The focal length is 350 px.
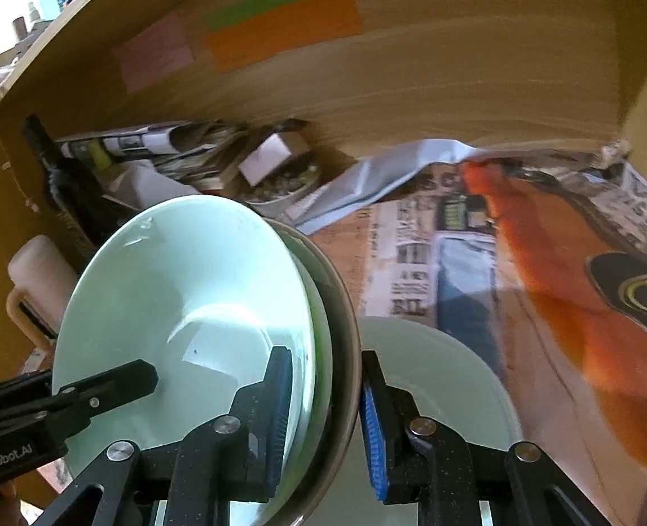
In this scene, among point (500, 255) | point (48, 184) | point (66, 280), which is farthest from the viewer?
point (66, 280)

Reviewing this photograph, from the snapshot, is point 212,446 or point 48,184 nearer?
point 212,446

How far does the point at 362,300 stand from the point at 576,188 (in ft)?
0.99

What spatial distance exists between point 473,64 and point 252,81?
0.933 feet

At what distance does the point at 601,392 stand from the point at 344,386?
0.597 feet

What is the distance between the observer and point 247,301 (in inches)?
6.26

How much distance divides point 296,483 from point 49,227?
52.6cm

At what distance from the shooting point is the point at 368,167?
0.41 m

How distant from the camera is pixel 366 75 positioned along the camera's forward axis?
1.251 feet

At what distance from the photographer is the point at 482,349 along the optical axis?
8.77 inches

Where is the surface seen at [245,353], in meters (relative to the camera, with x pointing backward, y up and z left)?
(-0.153, -0.041, 0.036)

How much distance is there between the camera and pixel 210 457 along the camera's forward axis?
0.06 meters

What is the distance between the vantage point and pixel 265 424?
0.08m

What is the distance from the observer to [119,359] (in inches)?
6.21

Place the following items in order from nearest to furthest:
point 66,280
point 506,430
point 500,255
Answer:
point 506,430
point 500,255
point 66,280

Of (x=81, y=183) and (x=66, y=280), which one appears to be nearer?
(x=81, y=183)

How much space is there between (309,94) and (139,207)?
0.27 metres

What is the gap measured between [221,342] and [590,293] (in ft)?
0.90

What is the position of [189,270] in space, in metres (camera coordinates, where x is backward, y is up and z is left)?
(-0.164, -0.003, 0.067)

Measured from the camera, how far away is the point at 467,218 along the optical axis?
341 mm

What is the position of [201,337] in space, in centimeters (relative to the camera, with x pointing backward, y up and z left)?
(-16.5, -3.7, 6.1)

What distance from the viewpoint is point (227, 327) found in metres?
0.16

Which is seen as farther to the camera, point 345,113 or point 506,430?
point 345,113
